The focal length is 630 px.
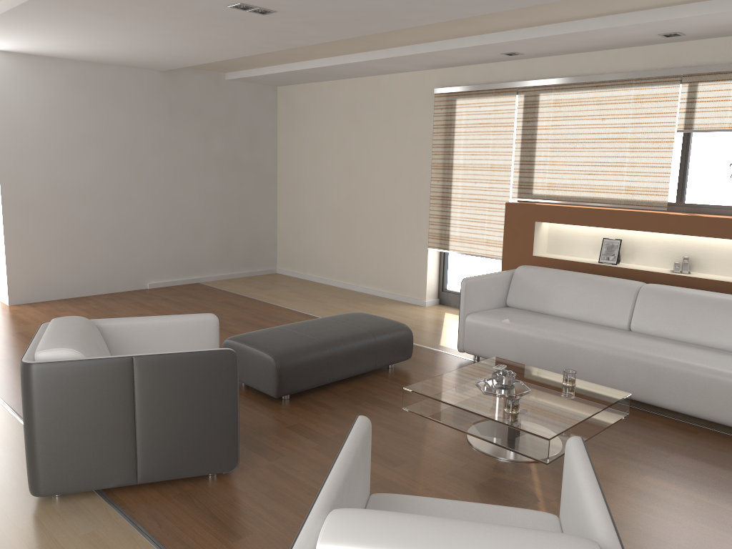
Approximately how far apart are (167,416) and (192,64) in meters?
4.86

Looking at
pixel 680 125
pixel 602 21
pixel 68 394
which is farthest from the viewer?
pixel 680 125

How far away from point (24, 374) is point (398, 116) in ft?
16.9

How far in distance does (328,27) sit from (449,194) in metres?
2.41

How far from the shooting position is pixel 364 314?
5.03 meters

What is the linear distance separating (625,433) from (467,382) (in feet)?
3.28

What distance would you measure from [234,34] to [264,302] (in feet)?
9.63

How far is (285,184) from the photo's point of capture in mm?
8519

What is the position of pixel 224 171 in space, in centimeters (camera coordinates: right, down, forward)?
(-180, -131, 803)

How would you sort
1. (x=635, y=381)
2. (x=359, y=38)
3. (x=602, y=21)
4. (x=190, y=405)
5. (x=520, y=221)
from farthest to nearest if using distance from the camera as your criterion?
1. (x=520, y=221)
2. (x=359, y=38)
3. (x=602, y=21)
4. (x=635, y=381)
5. (x=190, y=405)

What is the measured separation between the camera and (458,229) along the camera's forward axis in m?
6.53

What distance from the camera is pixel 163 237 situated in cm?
758

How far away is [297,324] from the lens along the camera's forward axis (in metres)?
4.67

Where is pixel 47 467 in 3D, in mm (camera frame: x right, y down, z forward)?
(-1379, 837, 2745)

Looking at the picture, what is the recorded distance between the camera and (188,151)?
7653mm

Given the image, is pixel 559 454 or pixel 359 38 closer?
pixel 559 454

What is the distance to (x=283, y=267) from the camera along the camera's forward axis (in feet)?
28.7

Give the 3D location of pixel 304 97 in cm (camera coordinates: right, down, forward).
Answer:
(-79, -225, 807)

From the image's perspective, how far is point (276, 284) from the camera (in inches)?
316

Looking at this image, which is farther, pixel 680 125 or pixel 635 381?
pixel 680 125

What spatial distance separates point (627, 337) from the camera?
4440 millimetres

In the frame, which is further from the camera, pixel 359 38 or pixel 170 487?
pixel 359 38

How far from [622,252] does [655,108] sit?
123 centimetres
